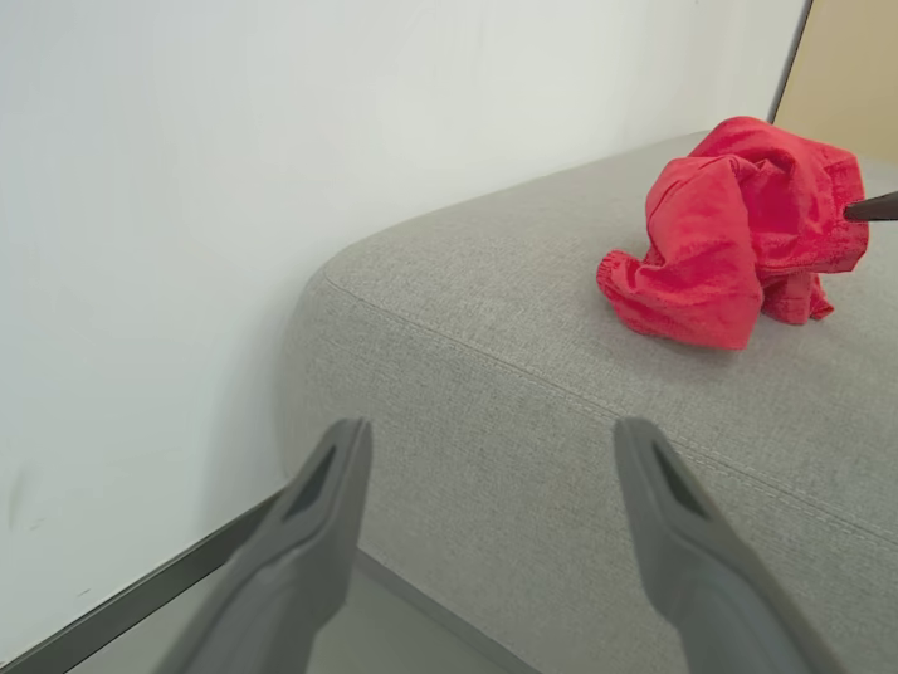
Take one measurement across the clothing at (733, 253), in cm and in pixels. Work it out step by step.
Actual span ≈ 14.0 cm
Edge pixels: (685, 342), (798, 136)
Span in pixels = √((798 - 685)² + (342 - 136)²) = 235 px
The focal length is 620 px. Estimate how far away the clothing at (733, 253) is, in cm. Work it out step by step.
Distance from the camera = focal length × actual span / span in pixels = 620 × 14.0 / 235 = 36.9 cm
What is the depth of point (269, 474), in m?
0.60
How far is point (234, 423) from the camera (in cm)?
53.8
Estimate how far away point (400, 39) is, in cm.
49.7
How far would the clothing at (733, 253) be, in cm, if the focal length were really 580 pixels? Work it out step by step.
Distance from the camera = focal length × actual span / span in pixels = 580 × 14.0 / 235 = 34.6 cm
